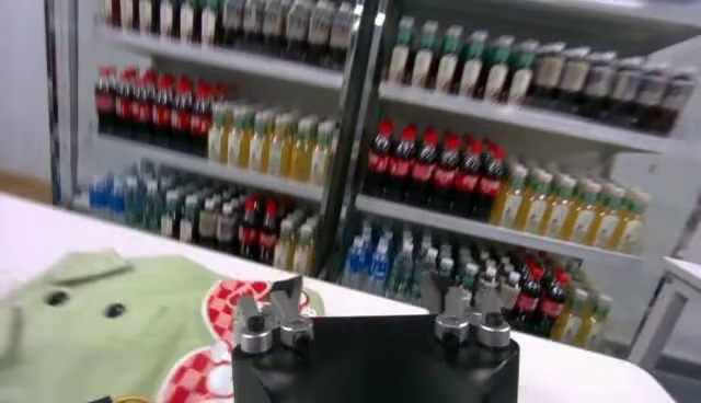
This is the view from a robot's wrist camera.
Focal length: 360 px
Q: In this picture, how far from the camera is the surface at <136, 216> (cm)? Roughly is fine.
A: I'd say 131 cm.
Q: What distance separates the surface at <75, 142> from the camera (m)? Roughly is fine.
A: Looks like 1.96 m.
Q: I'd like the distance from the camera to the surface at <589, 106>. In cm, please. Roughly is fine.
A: It's 107 cm away.
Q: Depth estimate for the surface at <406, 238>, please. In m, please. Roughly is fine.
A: It's roughly 1.27 m from the lens.
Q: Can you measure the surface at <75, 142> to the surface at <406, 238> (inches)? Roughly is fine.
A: Estimated: 75 in.
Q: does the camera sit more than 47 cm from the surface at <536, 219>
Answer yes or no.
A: Yes.
